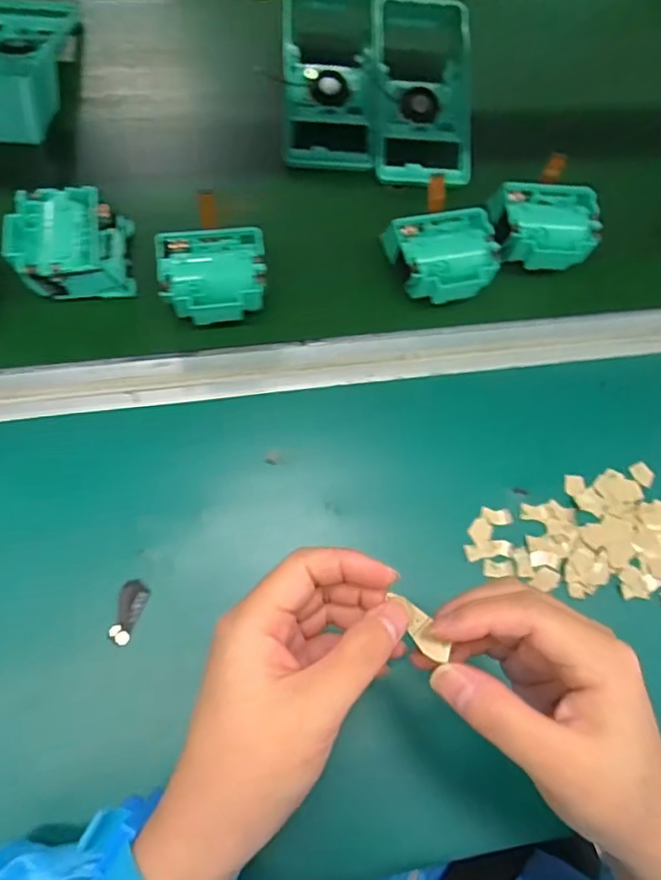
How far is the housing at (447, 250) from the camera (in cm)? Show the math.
Edges: (382, 248), (500, 248)
Actual size ≈ 9.2 cm
Apparent size = 500 - 382 = 118 px
Focal length ≈ 580 px
Depth = focal length × actual size / apparent size = 580 × 9.2 / 118 = 45.2 cm
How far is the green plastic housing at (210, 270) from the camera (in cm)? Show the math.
Edges: (156, 272), (266, 272)
Actual size ≈ 8.2 cm
Apparent size = 266 - 156 = 110 px
Depth = focal length × actual size / apparent size = 580 × 8.2 / 110 = 43.2 cm
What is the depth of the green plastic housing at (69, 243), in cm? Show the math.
Edges: (1, 236), (134, 236)
Actual size ≈ 9.9 cm
Apparent size = 134 - 1 = 133 px
Depth = focal length × actual size / apparent size = 580 × 9.9 / 133 = 43.2 cm
